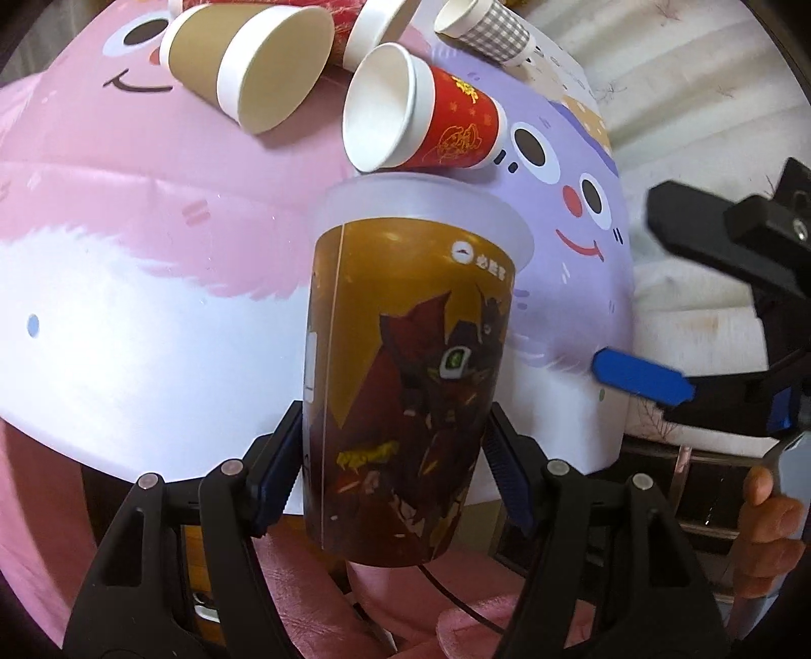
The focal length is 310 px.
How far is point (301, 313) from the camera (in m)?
0.148
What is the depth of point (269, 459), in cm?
8.0
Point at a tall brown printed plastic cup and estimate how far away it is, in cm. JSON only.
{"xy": [405, 370], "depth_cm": 7.9}
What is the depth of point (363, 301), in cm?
7.9
